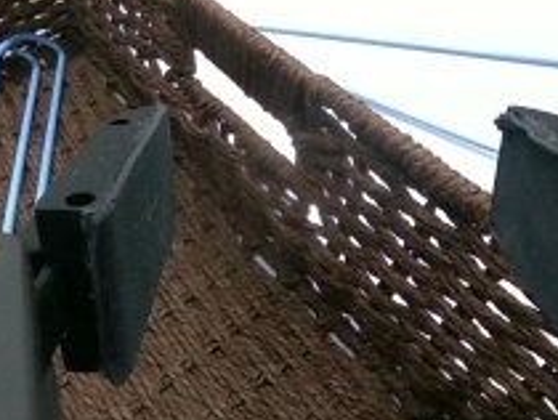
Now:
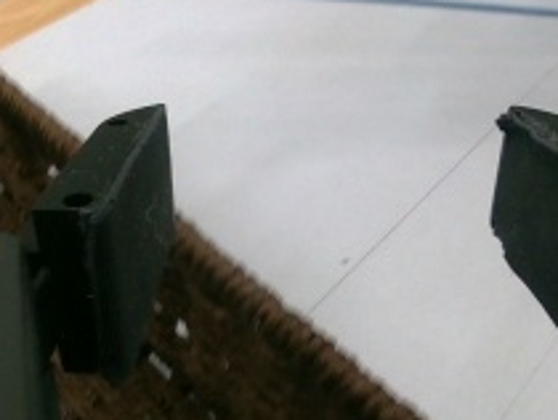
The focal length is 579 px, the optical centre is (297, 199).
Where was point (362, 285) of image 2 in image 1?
hidden
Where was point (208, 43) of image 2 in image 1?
[315, 5]
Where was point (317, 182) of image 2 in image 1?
[413, 134]
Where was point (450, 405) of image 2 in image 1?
hidden
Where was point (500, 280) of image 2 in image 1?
out of view
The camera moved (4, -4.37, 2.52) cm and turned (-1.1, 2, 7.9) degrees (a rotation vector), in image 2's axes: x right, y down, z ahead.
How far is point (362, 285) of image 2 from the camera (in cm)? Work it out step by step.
Match in image 1: hidden, so can't triangulate
Estimated depth ~ 27.8 cm
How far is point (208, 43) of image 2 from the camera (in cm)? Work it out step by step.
Match in image 1: (315, 5)
Lens distortion: small
With the camera's turn undone = (315, 5) rotated by (1.1, -2, -7.9) degrees = (267, -7)
Shift in x = 267 - 208 = 59 px
Pixels from centre = 267 - 297 = -30 px
Depth = (focal length * move right - pixels from centre * move ahead) / shift = (579 * 4 - (-30) * 2.52) / 59 = (2316 - (-75.6)) / 59 = 2391.6 / 59 = 40.5 cm
